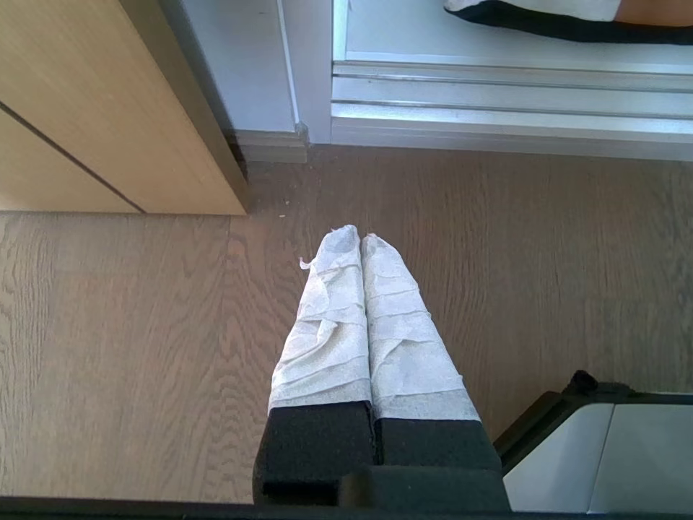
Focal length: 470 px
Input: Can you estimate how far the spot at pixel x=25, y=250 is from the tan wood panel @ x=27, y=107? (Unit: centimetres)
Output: 39.7
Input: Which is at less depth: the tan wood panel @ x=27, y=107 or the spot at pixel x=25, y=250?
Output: tan wood panel @ x=27, y=107
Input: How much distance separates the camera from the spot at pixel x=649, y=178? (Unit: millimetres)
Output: 776
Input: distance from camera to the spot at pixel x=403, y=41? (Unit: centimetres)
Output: 71.1
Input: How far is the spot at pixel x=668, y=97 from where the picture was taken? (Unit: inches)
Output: 28.4
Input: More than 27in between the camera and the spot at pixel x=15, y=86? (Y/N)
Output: N
